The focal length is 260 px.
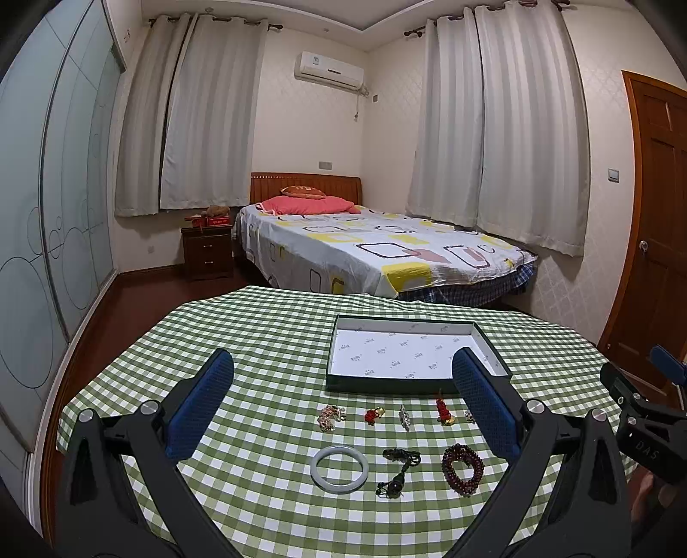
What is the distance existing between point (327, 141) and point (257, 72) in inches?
46.28

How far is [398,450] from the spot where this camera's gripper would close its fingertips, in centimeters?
24.9

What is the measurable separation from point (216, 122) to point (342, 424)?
2640 millimetres

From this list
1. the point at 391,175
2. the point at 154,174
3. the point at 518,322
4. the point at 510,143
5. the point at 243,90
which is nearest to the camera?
the point at 518,322

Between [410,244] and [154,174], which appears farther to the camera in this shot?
[154,174]

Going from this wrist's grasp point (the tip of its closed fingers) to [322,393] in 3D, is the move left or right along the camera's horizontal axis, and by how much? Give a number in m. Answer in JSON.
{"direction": "left", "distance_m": 0.034}

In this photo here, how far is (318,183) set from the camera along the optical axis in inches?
112.36

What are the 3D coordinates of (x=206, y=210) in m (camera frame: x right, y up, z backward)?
(-1.312, 0.637, -2.231)

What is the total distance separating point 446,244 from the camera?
1.369 metres

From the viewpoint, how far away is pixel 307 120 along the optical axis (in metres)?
2.584

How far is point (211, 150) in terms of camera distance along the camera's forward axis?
206.7cm

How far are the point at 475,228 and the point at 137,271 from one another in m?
3.128

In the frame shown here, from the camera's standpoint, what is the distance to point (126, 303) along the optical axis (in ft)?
5.068

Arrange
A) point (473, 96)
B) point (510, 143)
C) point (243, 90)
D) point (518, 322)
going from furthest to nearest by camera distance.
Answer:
point (243, 90)
point (473, 96)
point (510, 143)
point (518, 322)

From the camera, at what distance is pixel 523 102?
1.262m

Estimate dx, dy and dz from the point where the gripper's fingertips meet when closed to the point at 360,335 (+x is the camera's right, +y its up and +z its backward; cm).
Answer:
(3.7, -9.2, -44.3)

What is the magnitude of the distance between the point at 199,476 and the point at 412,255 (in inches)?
39.36

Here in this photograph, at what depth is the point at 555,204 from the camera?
4.258 feet

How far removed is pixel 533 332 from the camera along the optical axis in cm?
59.5

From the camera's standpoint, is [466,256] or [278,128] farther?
[278,128]

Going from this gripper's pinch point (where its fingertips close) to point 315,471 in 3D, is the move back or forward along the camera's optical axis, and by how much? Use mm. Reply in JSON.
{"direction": "forward", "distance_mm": 116}

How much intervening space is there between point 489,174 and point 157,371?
2203 millimetres

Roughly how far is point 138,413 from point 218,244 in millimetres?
2333

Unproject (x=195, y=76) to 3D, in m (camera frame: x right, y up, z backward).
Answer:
(-1.395, 1.891, -1.648)

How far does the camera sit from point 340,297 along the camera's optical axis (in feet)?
2.517

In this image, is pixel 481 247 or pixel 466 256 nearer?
pixel 466 256

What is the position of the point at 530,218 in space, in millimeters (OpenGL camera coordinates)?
(1275, 401, -1458)
